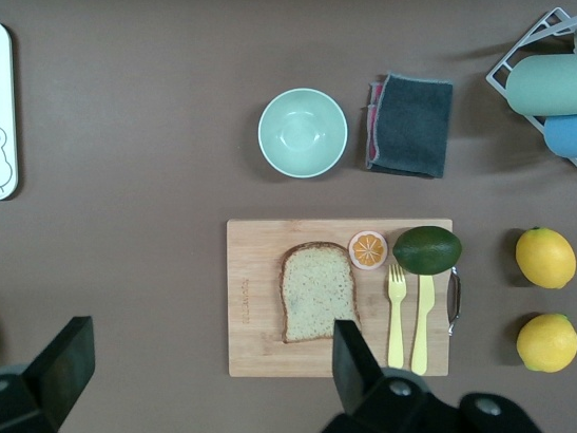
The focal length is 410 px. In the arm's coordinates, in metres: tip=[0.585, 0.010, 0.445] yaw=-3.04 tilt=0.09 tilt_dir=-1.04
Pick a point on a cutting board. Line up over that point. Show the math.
Cutting board: pixel (258, 243)
Spot straight below the gripper: (245, 211)
Gap right in the picture ≈ 0.019 m
Gap up in the picture ≈ -0.046 m
Picture right, in the arm's axes = (cos(yaw), sin(yaw)) = (cos(-3.04), sin(-3.04)) = (-0.995, -0.101)
Picture up, in the arm's axes = (-sin(yaw), cos(yaw)) = (0.101, -0.995)
Move = gap right × picture right + gap up × picture up = 0.019 × (-0.995, -0.101) + (-0.046) × (0.101, -0.995) = (-0.024, 0.044) m
Goal = tip + move = (0.585, 0.010) + (-0.024, 0.044) = (0.561, 0.054) m
Distance to move = √((-0.024)² + 0.044²) = 0.050 m
Lined up already (within 0.02 m)? 0.050 ≥ 0.02, so no
